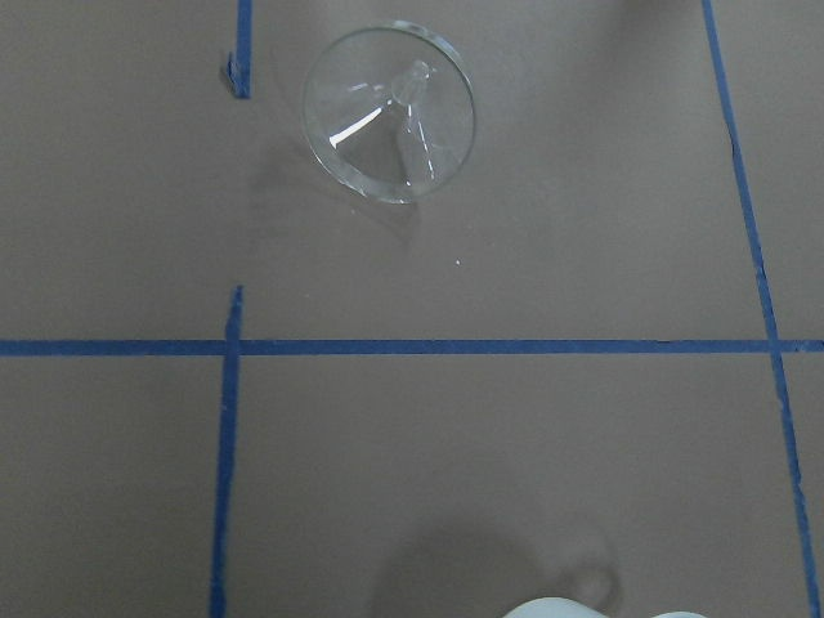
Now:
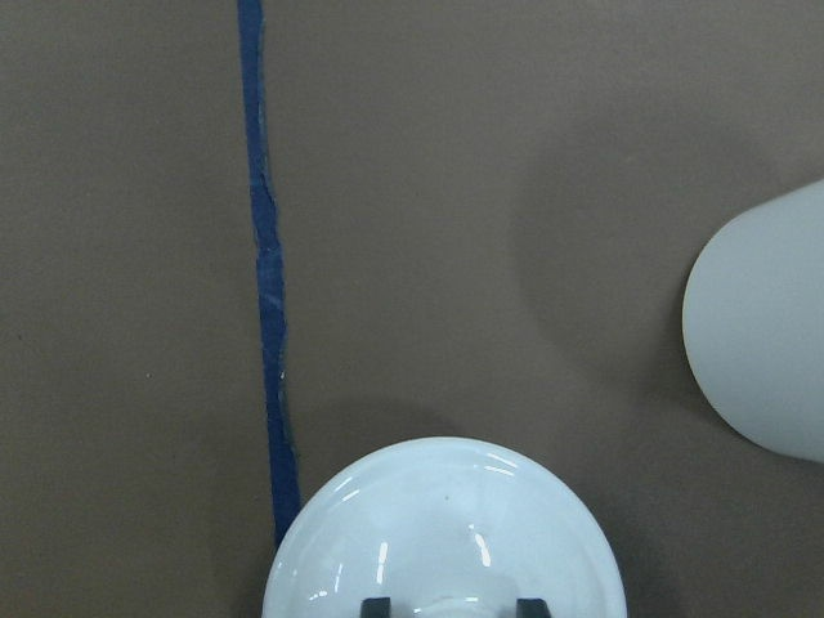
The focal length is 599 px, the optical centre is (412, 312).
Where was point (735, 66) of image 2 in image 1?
[532, 503]
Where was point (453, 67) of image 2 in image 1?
[356, 505]
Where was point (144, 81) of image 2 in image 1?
[153, 516]
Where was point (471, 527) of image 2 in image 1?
out of view
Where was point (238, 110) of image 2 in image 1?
[214, 536]
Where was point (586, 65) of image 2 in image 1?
[439, 503]
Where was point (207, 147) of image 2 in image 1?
[191, 563]
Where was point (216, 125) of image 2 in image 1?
[198, 547]
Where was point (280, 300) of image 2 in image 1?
out of view
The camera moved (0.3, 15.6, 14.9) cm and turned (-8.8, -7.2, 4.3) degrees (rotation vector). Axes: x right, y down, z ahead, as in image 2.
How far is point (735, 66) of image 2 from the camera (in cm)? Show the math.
Match in image 1: (532, 503)
Lens distortion: small
With the camera's turn undone = (532, 503) rotated by (8.8, 7.2, -4.3) degrees = (618, 398)
Shift in y = 398 − 66 = 332 px
Pixels from centre = 398 − 312 = 86 px
Depth = (focal length × move down − pixels from centre × move ahead) ÷ shift = (599 × 15.6 − 86 × 14.9) ÷ 332 = (9344.4 − 1281.4) ÷ 332 = 8063 ÷ 332 = 24.3 cm
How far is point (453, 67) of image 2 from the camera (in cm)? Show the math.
Match in image 1: (356, 505)
Lens distortion: small
With the camera's turn undone = (356, 505) rotated by (8.8, 7.2, -4.3) degrees = (443, 408)
Shift in y = 408 − 67 = 341 px
Pixels from centre = 408 − 312 = 96 px
Depth = (focal length × move down − pixels from centre × move ahead) ÷ shift = (599 × 15.6 − 96 × 14.9) ÷ 341 = (9344.4 − 1430.4) ÷ 341 = 7914 ÷ 341 = 23.2 cm
